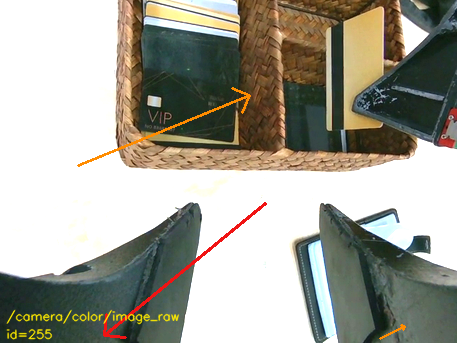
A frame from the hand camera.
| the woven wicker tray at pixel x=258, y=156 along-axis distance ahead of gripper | 2.8 in |
